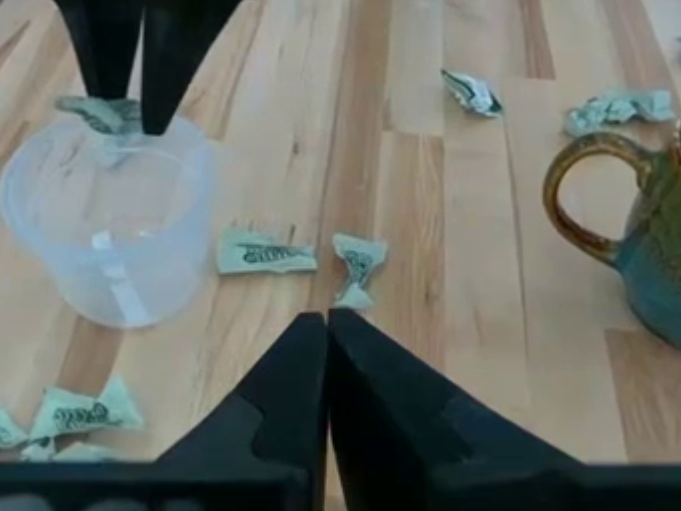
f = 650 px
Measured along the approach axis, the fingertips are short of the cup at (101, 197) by 0.27 metres.
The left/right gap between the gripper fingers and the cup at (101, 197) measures 0.11 metres to the left.
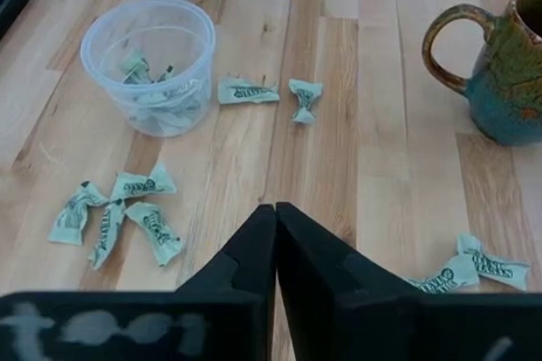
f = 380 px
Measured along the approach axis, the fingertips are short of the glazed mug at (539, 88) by 0.17 metres.
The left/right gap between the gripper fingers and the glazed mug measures 0.19 metres to the right.
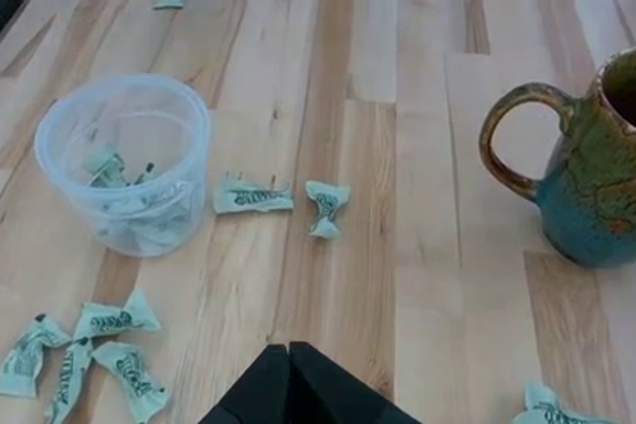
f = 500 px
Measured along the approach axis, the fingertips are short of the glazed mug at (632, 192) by 0.17 metres.
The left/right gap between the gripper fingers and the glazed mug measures 0.19 metres to the right.
